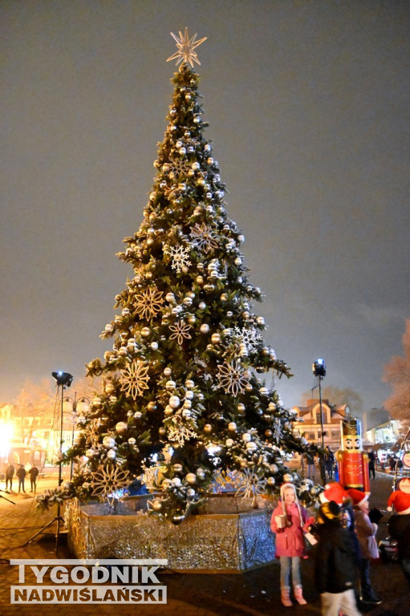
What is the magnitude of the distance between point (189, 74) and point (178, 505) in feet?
31.9

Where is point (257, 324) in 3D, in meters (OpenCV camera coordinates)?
(1.11, 0.35, 10.84)

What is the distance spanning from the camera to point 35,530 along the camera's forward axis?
13477 millimetres

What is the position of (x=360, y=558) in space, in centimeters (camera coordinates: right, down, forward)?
(222, 357, 723)

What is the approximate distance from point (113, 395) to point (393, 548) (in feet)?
20.1

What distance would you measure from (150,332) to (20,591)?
4850 millimetres

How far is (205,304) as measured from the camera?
10680mm

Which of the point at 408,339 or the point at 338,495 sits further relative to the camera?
the point at 408,339

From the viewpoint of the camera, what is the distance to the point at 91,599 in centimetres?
737

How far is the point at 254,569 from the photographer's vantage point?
347 inches

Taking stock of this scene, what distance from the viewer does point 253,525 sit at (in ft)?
29.3

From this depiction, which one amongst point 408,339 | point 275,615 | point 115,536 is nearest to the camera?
point 275,615

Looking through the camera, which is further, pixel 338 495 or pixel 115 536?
pixel 115 536

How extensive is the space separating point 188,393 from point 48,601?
152 inches

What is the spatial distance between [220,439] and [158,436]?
5.41ft

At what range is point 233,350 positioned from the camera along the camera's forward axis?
9945mm

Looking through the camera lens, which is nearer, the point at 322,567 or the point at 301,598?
the point at 322,567

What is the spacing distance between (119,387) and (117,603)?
4162 mm

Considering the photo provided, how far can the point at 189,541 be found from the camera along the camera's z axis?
28.7 feet

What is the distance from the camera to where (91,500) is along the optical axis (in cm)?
995

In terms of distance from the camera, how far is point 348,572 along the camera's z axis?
17.7 feet

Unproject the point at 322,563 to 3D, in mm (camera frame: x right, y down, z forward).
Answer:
(1250, 2727, 5422)

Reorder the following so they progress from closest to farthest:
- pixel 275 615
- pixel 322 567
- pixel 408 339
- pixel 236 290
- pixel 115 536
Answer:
pixel 322 567, pixel 275 615, pixel 115 536, pixel 236 290, pixel 408 339
